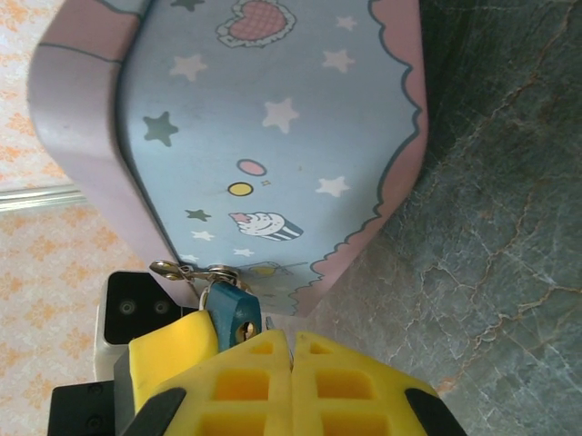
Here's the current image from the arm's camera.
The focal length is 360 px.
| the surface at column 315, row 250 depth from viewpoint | 0.112 meters |
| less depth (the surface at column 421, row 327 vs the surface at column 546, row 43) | the surface at column 546, row 43 |
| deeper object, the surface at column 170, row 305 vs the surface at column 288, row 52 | the surface at column 170, row 305 |
